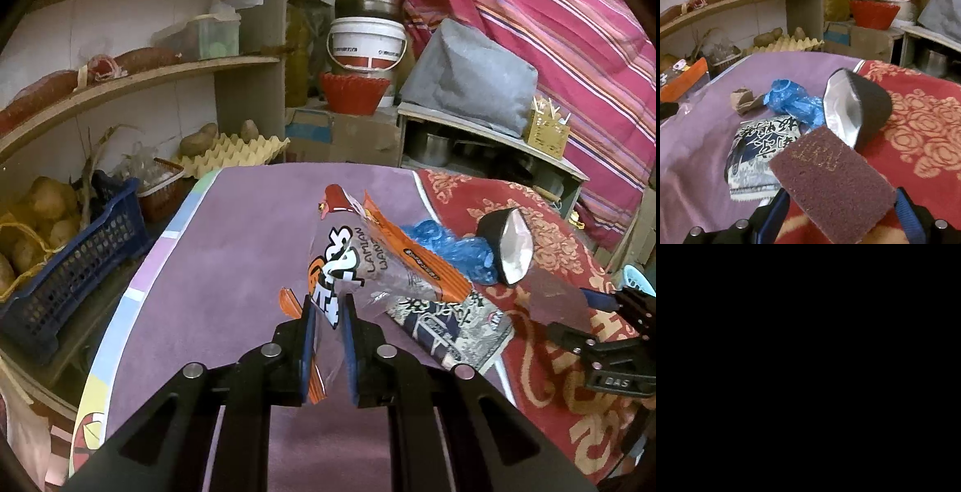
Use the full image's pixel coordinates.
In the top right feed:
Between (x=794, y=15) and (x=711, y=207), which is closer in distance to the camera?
(x=711, y=207)

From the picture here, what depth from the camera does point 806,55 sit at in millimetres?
417

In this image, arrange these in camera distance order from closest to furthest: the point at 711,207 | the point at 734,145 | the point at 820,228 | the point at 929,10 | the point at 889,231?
1. the point at 820,228
2. the point at 889,231
3. the point at 711,207
4. the point at 734,145
5. the point at 929,10

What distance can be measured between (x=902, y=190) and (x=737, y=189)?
15.8 centimetres

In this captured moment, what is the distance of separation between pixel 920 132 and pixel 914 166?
6.2 centimetres

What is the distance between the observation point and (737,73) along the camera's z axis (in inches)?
16.39

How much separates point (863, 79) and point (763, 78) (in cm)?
25.4

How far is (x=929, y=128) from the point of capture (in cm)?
20.4

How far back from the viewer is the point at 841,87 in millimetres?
160

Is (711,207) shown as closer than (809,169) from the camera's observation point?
No

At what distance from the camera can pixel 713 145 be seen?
22.4 cm

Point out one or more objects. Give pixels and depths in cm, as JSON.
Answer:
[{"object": "crumpled blue plastic bag", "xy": [794, 101], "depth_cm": 21.4}, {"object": "red rose-pattern cloth", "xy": [939, 138], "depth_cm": 18.7}, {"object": "dark printed packet", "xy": [757, 160], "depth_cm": 18.3}, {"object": "brown paper scrap", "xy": [744, 99], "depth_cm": 24.9}]

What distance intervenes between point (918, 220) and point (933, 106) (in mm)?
247

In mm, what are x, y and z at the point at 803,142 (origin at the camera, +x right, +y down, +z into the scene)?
(-5, 15, 131)

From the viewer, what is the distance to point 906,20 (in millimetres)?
696

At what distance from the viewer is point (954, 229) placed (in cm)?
4.8

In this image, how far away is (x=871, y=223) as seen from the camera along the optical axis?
8.6 centimetres

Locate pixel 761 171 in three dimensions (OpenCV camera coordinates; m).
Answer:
(-0.052, 0.050, 0.173)
